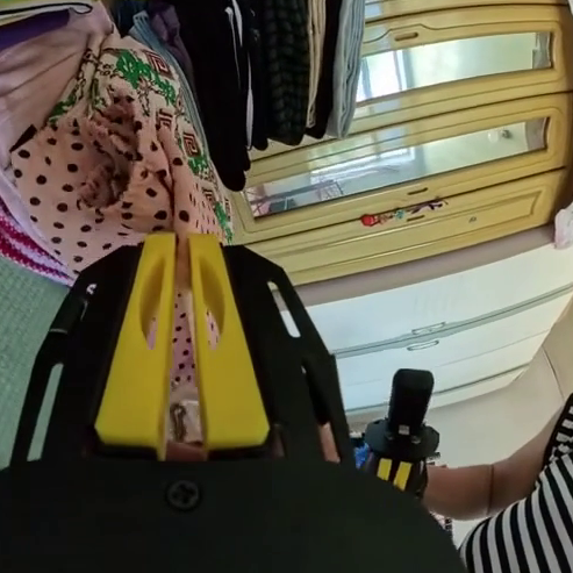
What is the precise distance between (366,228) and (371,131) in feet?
1.963

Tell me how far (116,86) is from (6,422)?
0.463 metres

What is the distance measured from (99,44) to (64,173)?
28.2 cm

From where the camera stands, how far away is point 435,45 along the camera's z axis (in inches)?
49.13

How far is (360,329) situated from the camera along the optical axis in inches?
105.95

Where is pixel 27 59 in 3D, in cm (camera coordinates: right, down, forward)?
(-30.2, -28.5, 25.0)

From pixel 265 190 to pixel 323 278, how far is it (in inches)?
32.03

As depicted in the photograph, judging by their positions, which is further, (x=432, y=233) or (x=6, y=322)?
(x=432, y=233)

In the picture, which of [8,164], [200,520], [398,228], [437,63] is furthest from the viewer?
[398,228]

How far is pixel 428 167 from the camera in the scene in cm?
175.0

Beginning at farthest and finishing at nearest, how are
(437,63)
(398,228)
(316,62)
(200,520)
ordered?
(398,228)
(437,63)
(316,62)
(200,520)

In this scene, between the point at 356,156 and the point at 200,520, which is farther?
the point at 356,156

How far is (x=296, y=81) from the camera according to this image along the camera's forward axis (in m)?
0.816

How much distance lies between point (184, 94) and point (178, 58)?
0.095 meters

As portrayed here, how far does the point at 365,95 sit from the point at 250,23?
0.865 m

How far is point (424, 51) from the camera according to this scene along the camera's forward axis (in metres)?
1.264

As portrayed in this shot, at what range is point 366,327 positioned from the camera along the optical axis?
2.686 metres

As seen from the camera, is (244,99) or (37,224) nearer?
(37,224)

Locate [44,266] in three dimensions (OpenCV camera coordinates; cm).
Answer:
(-29.0, -1.9, 32.3)

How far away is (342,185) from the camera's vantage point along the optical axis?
1741mm

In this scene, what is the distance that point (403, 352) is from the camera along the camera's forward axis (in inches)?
121.49

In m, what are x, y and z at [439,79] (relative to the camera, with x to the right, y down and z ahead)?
(0.832, -0.956, 1.379)

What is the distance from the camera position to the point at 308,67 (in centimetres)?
78.6
